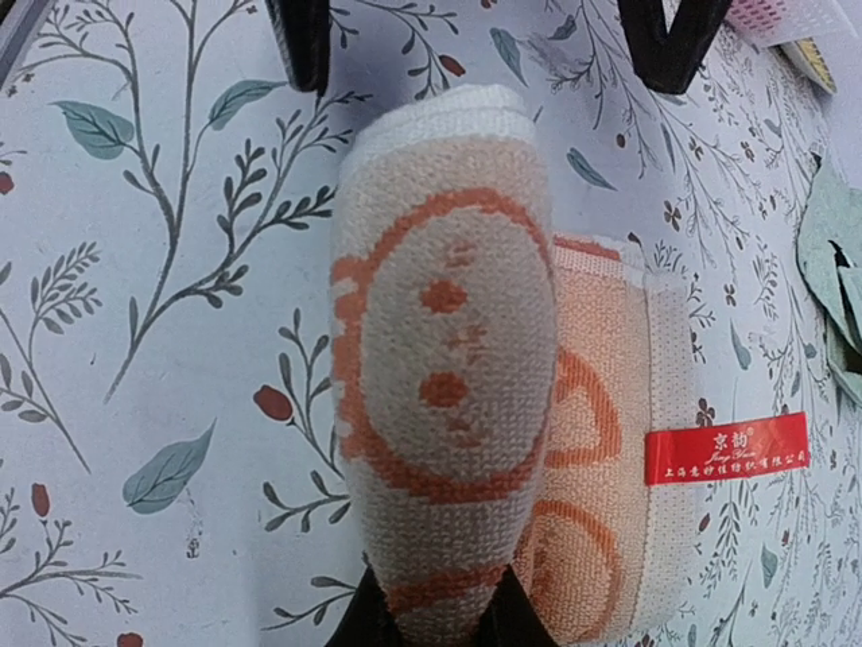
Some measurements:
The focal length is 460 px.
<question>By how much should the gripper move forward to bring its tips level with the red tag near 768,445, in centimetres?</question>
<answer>Around 1.1 centimetres.</answer>
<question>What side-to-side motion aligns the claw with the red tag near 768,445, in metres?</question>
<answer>Right: 0.088 metres.</answer>
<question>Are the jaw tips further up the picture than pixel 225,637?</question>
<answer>Yes.</answer>
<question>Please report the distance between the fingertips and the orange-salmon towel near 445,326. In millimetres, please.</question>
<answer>Around 56 millimetres.</answer>
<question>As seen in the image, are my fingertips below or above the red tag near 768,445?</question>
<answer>Below.</answer>
